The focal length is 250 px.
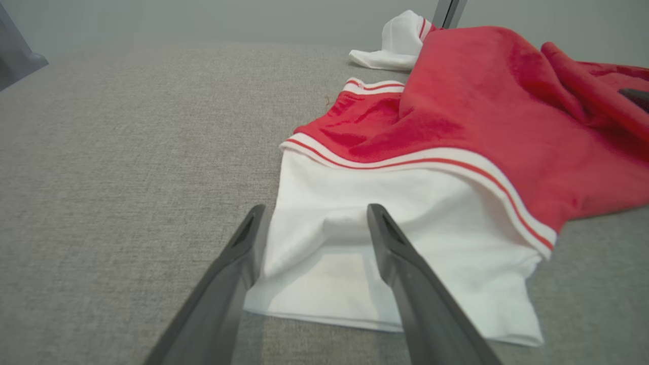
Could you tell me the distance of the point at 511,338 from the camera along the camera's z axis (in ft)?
0.33

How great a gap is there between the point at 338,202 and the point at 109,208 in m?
0.12

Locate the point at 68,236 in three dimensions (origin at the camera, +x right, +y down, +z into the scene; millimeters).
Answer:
(-126, 21, 115)

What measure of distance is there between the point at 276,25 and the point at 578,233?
62.6 cm

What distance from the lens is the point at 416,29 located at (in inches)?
9.97

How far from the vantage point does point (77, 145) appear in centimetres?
15.7

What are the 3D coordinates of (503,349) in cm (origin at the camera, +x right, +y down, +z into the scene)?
(7.5, 6.6, 10.0)

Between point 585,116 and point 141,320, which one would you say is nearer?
point 141,320

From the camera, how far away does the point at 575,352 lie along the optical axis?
10.0 cm

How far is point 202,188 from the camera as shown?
13.7 centimetres

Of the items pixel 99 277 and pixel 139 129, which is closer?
pixel 99 277

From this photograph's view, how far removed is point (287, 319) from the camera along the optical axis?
0.10 metres

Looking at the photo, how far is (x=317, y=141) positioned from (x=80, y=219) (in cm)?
13.3

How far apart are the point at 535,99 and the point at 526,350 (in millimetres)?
214

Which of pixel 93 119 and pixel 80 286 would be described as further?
pixel 93 119

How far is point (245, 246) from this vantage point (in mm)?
79

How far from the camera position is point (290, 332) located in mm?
97
